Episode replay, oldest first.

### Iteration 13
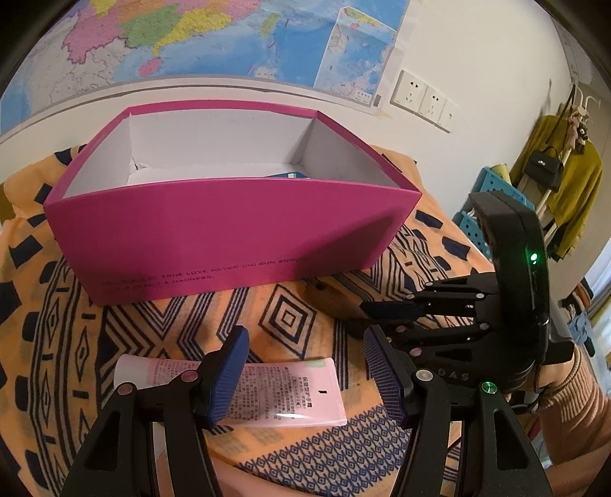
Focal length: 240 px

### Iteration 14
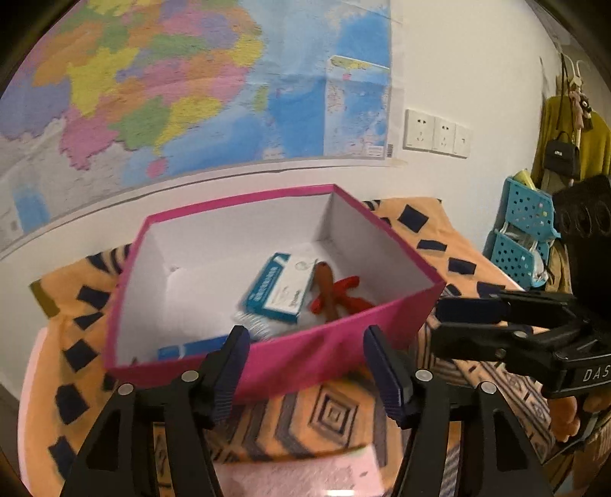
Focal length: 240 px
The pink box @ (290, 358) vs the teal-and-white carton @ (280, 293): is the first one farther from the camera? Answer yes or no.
no
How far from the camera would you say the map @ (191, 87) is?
23.1 cm, roughly.
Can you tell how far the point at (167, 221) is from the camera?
Around 29.1 cm.
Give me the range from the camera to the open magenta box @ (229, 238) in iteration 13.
14.8 cm or so.
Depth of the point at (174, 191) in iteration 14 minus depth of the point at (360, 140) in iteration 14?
I'd say -5.7 cm.
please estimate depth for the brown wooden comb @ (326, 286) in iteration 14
Looks like 30.0 cm.
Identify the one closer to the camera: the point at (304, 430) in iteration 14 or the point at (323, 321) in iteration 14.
The point at (304, 430) in iteration 14 is in front.
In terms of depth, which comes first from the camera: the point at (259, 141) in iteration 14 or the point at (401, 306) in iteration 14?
The point at (401, 306) in iteration 14 is nearer the lens.
